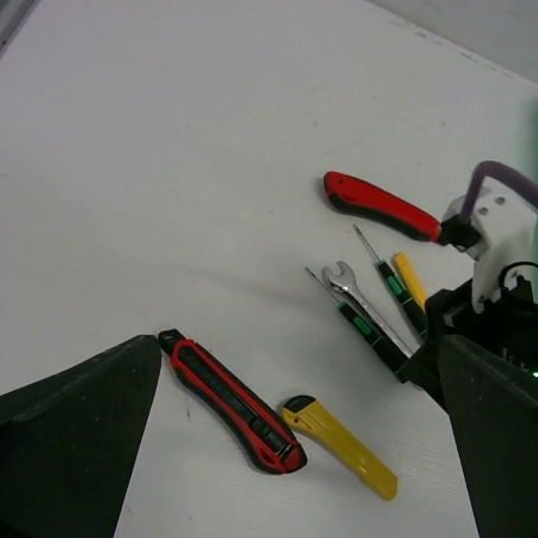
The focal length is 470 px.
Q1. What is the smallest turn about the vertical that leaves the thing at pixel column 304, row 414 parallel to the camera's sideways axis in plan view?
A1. 36°

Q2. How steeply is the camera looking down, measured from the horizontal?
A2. 64°

